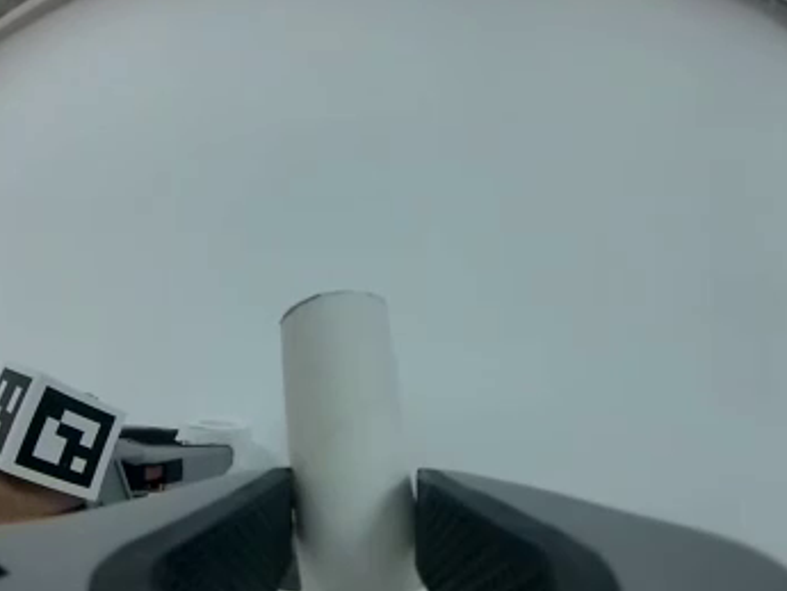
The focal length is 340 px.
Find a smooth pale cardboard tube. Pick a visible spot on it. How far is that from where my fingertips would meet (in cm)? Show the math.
Where the fingertips would meet: pixel (333, 458), depth ≈ 10.7 cm
Smooth pale cardboard tube: pixel (347, 432), depth ≈ 10.6 cm
Forward = object depth − fingertip depth = 10.6 − 10.7 = -0.1 cm
Right of the fingertips ≈ 0.5 cm
Down from the fingertips ≈ -0.9 cm
Distance = √(forward² + right² + down²) = √((-0.1)² + 0.5² + (-0.9)²) = 1.0 cm
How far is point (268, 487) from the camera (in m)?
0.096
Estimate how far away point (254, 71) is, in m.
0.524
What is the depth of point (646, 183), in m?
0.401
